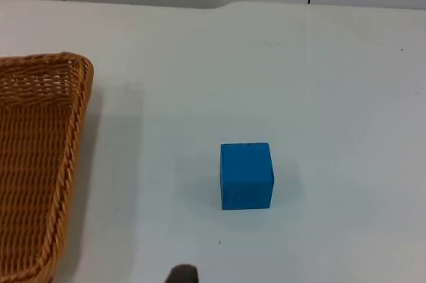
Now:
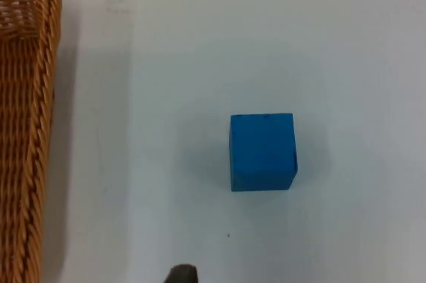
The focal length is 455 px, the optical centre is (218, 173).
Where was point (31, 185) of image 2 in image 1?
[62, 185]
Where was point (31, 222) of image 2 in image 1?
[60, 210]
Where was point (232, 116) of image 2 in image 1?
[222, 146]
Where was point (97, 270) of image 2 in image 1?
[107, 269]
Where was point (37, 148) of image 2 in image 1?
[68, 161]
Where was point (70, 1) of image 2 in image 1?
[96, 84]
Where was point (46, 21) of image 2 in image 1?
[82, 83]
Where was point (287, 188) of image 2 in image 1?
[268, 206]
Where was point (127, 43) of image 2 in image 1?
[139, 110]
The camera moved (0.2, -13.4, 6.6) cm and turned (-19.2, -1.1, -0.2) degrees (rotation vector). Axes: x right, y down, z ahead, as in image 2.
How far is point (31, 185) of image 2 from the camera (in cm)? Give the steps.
In image 1: (62, 185)
Lens distortion: small
With the camera's turn undone = (62, 185) rotated by (19.2, 1.1, 0.2) degrees = (65, 28)
Shift in y = 28 - 185 = -157 px
Pixels from centre = 28 - 173 = -145 px
Depth = (focal length * move down - pixels from centre * move ahead) / shift = (455 * (-13.4) - (-145) * 6.6) / (-157) = (-6097 - (-957)) / (-157) = -5140 / (-157) = 32.7 cm
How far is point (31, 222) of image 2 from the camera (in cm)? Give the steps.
In image 1: (60, 210)
Lens distortion: small
With the camera's turn undone = (60, 210) rotated by (19.2, 1.1, 0.2) degrees = (65, 55)
Shift in y = 55 - 222 = -167 px
Pixels from centre = 55 - 173 = -118 px
Depth = (focal length * move down - pixels from centre * move ahead) / shift = (455 * (-13.4) - (-118) * 6.6) / (-167) = (-6097 - (-778.8)) / (-167) = -5318.2 / (-167) = 31.8 cm
